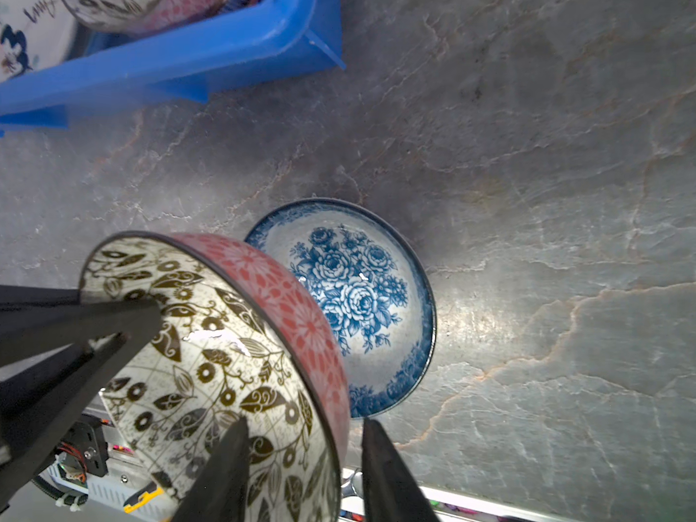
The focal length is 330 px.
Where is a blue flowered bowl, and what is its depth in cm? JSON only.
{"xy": [343, 252], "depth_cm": 21.4}
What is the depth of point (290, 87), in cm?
21.7
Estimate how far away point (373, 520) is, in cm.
8.1
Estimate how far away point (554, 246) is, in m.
0.179
